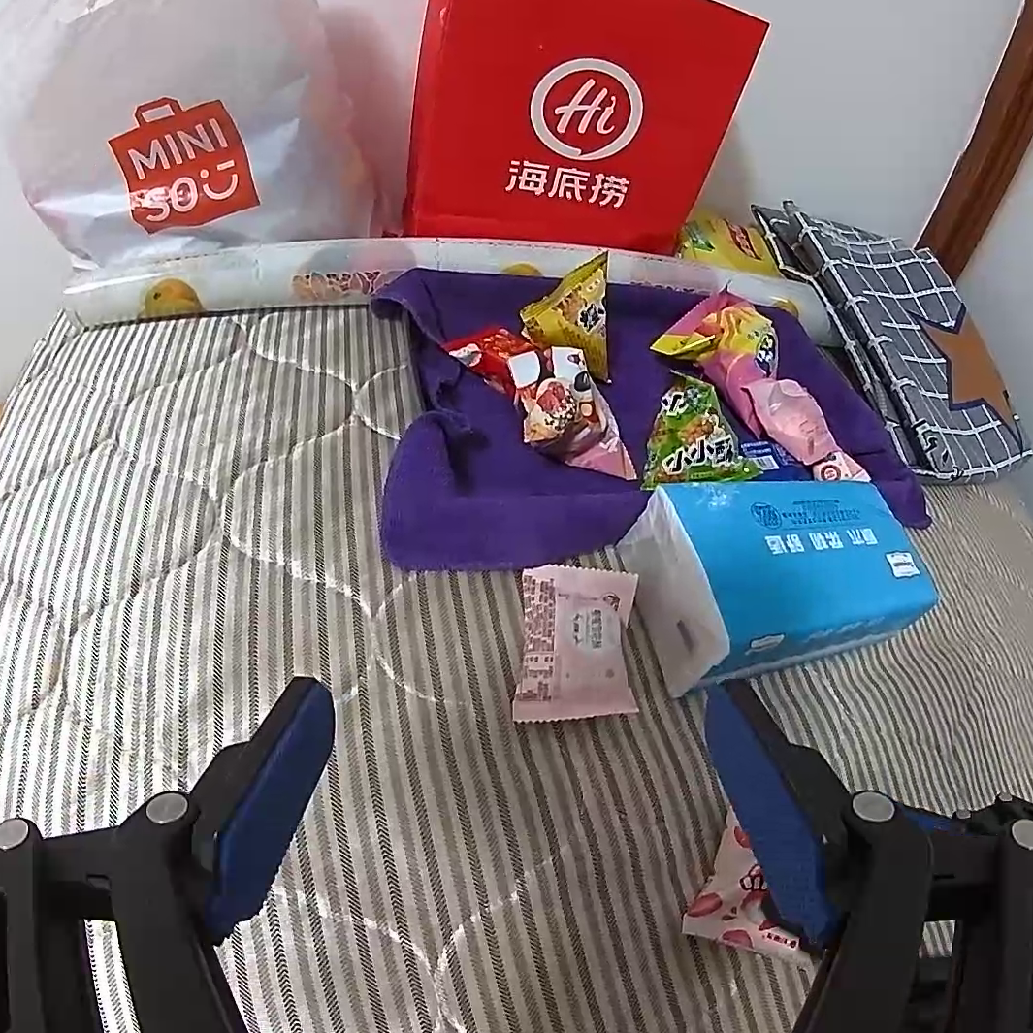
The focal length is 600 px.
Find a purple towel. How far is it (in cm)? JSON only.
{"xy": [452, 525], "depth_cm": 26.7}
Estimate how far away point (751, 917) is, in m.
0.192
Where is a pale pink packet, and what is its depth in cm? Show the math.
Location: (575, 642)
Endpoints: (521, 644), (622, 643)
Size in the image = √((622 - 521)² + (644 - 643)²) = 101 px
Physical size ≈ 4.4 cm
Depth = focal length × physical size / size in the image = 600 × 4.4 / 101 = 26.1 cm
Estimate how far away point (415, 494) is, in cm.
26.3
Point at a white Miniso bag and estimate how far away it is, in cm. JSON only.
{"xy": [173, 110], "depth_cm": 24.9}
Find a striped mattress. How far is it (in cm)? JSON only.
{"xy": [161, 536], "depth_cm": 26.0}
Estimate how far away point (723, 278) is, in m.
0.448
